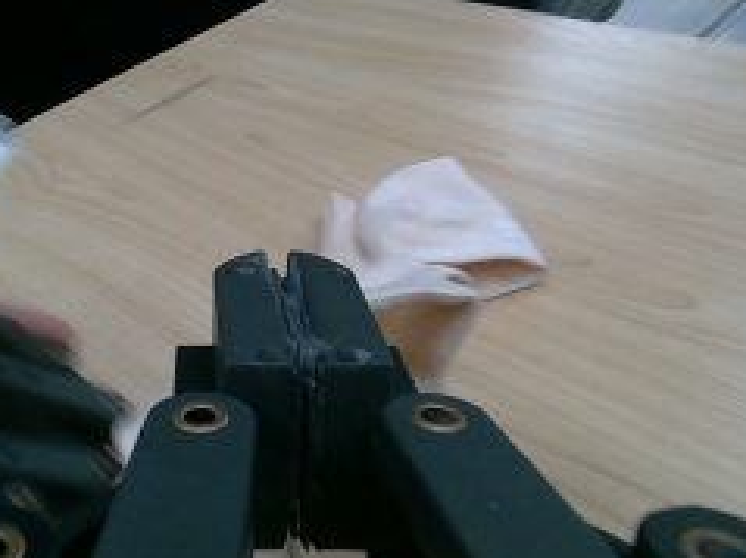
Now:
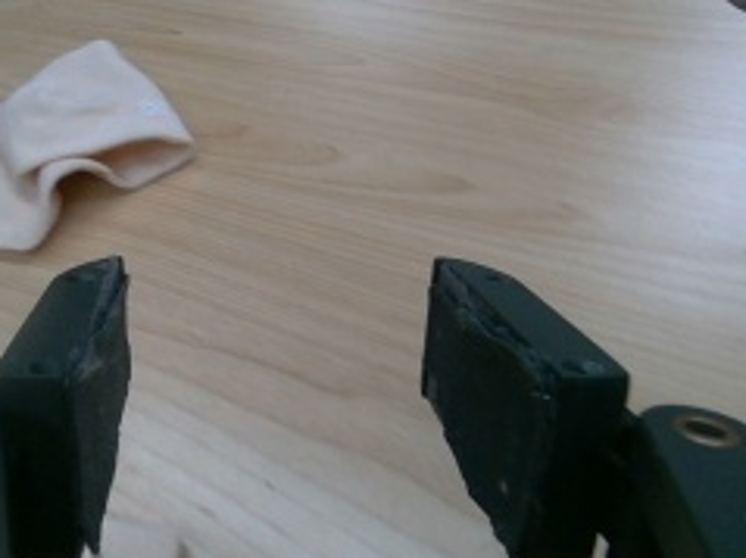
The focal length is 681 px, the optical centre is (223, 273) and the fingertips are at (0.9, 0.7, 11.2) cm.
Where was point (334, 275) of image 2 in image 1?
[709, 421]
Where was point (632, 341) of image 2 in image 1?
out of view
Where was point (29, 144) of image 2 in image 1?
[399, 246]
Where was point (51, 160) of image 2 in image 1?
[422, 264]
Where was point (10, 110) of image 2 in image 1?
[375, 211]
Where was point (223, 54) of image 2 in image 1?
[554, 183]
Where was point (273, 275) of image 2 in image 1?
[643, 410]
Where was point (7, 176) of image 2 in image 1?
[372, 269]
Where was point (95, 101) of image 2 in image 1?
[454, 215]
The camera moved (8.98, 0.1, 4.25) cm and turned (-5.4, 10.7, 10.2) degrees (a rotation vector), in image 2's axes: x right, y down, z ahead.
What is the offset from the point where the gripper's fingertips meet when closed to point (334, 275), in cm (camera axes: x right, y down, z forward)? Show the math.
In image 1: (709, 421)
Lens distortion: small
With the camera's turn undone = (709, 421) rotated by (5.4, -10.7, -10.2) degrees = (545, 276)
Parallax in x = 545 - 334 = 211 px
Pixels from centre = 545 - 223 = 322 px
Depth = (focal length * move right - pixels from centre * move ahead) / parallax = (681 * 8.98 - 322 * 4.25) / 211 = (6115.38 - 1368.5) / 211 = 4746.88 / 211 = 22.5 cm
Right of the camera = (x - centre x) * depth / focal length = (334 - 223) * 22.5 / 681 = 3.7 cm
Down from the camera = (y - centre y) * depth / focal length = (275 - 273) * 22.5 / 681 = 0.1 cm
Offset = (right, down, depth) - fingertips = (3.7, 0.1, 22.5) - (0.9, 0.7, 11.2) = (2.8, -0.6, 11.3) cm
Would closing now pinch that exact spot? no
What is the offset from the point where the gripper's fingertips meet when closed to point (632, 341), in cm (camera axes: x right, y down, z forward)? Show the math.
In image 1: out of view, so can't triangulate
Depth by eye ~ 18.7 cm
Right of the camera = (x - centre x) * depth / focal length = (632 - 223) * 18.7 / 681 = 11.2 cm
Down from the camera = (y - centre y) * depth / focal length = (341 - 273) * 18.7 / 681 = 1.9 cm
Offset = (right, down, depth) - fingertips = (11.2, 1.9, 18.7) - (0.9, 0.7, 11.2) = (10.3, 1.2, 7.5) cm
Would closing now pinch that exact spot? no
